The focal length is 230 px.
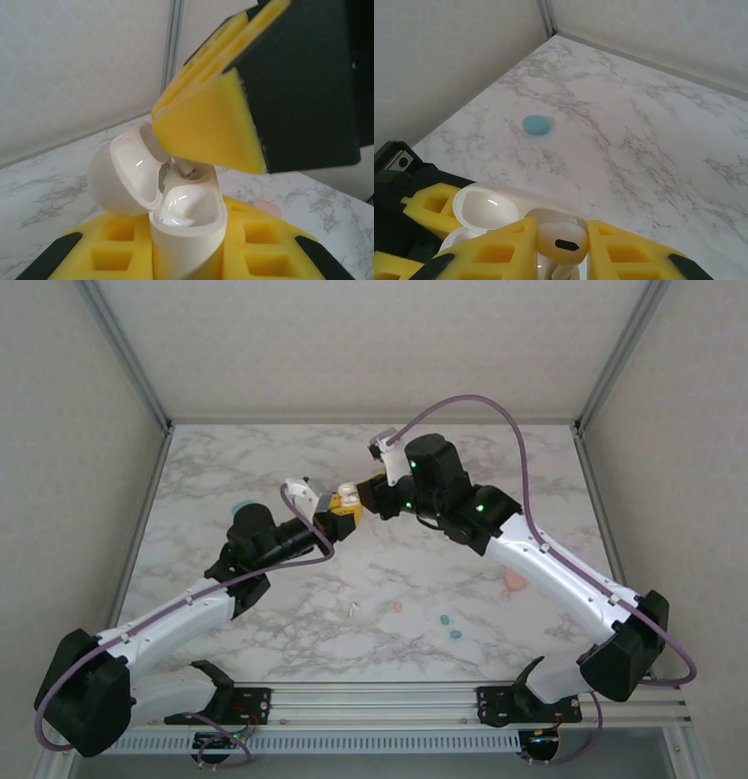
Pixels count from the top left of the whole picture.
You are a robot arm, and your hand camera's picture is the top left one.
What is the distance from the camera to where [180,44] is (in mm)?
804

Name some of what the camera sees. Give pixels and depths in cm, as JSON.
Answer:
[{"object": "white case", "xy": [188, 224], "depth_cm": 6.1}]

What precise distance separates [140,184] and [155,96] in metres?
0.833

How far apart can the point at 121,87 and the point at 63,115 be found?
0.655ft

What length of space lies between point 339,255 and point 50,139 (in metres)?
0.686

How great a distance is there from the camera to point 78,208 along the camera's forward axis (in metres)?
0.423

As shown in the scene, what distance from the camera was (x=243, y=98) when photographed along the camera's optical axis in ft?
0.199

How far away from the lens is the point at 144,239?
6.1cm

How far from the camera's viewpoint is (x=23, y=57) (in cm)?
45.1

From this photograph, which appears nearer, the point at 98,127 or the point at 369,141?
the point at 369,141

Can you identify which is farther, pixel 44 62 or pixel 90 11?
pixel 90 11

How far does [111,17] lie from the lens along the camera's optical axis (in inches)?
22.72

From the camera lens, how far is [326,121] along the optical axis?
2.56 inches

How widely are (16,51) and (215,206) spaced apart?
0.535 metres

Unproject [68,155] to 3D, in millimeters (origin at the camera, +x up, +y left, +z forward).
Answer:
(-36, 282, 548)

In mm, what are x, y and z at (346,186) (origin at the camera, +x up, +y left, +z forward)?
(-137, -468, 658)

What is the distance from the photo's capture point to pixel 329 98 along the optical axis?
62mm
